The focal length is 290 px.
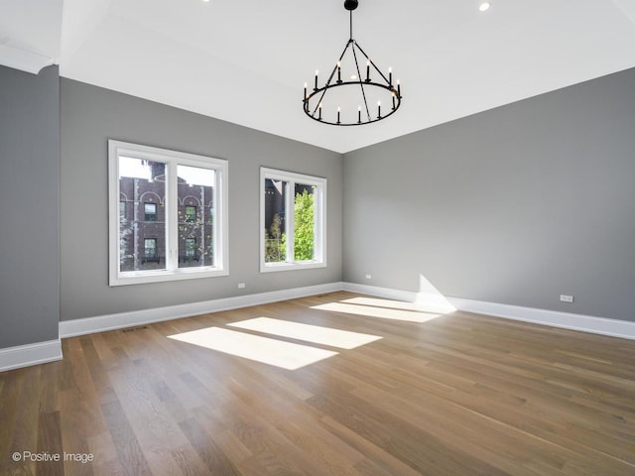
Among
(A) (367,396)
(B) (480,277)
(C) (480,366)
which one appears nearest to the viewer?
(A) (367,396)

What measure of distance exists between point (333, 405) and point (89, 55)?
180 inches

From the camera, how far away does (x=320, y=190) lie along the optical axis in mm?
6688

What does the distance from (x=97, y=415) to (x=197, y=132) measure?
4014 mm

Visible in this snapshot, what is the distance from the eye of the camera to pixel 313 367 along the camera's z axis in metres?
2.81

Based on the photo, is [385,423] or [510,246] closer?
[385,423]

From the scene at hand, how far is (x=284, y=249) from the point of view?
611cm

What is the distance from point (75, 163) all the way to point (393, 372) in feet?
14.8

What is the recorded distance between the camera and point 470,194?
16.3 feet

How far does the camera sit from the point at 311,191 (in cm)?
662

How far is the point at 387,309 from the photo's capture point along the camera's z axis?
16.6 feet

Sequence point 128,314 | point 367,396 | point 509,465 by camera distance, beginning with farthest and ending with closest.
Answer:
point 128,314
point 367,396
point 509,465

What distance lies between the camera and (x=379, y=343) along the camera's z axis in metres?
3.47

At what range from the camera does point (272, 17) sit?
325cm

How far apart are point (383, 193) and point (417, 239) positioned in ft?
4.13

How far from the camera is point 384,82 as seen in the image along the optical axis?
4.62 meters

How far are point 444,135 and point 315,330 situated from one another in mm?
4152

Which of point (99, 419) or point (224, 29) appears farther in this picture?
point (224, 29)

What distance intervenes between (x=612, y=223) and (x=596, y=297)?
38.9 inches

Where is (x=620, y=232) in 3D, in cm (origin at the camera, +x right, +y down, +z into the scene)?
(385, -7, 366)

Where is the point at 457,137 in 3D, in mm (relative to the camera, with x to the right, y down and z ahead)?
(2488, -1785, 5098)

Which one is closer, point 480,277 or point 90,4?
point 90,4

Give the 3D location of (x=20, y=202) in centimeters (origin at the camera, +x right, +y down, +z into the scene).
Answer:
(-289, -34, 280)
